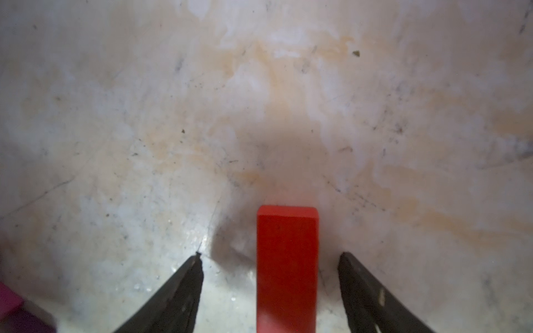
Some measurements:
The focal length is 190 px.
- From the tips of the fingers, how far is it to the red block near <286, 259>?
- 13 millimeters.
